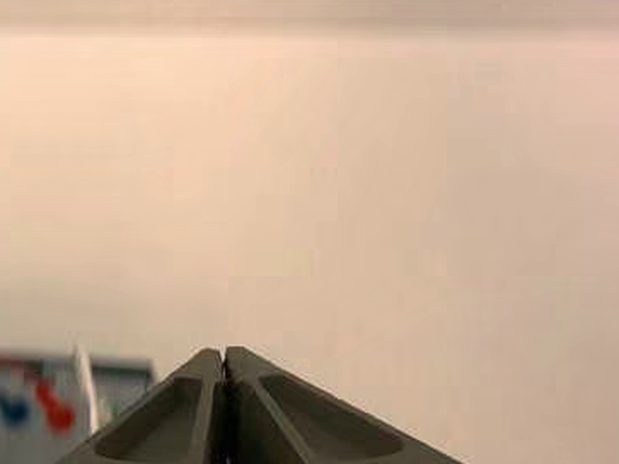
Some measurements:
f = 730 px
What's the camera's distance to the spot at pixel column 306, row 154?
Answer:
48.2 cm.
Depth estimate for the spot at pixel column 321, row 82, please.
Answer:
52.3 cm.
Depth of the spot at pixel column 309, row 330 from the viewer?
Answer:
40.5 cm.
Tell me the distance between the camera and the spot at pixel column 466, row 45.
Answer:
54.0 cm.
